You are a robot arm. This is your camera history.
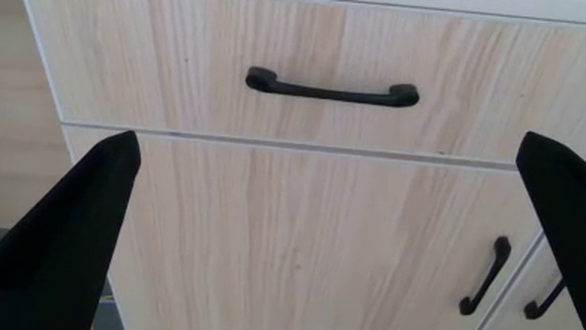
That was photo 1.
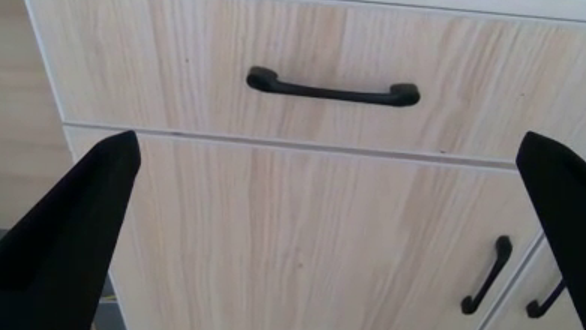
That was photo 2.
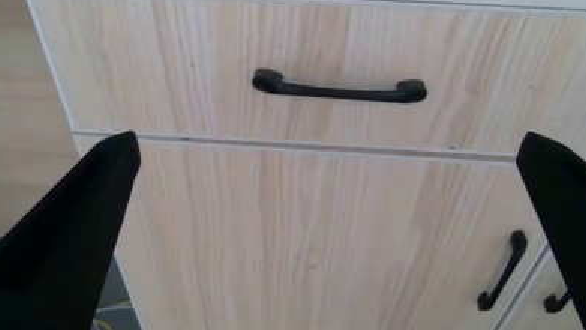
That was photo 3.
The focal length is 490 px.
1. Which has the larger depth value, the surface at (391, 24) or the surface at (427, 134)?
the surface at (427, 134)
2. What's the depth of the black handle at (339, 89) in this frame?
about 35.8 centimeters
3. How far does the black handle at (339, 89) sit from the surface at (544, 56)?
about 14.9 centimeters
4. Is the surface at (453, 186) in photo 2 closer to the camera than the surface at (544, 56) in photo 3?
no
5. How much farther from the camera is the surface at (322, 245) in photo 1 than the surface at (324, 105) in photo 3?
12.8 centimeters
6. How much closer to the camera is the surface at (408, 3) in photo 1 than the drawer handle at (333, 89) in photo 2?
5.3 centimeters
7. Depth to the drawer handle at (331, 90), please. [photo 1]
about 35.8 centimeters
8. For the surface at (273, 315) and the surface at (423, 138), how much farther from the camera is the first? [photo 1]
about 21.1 centimeters
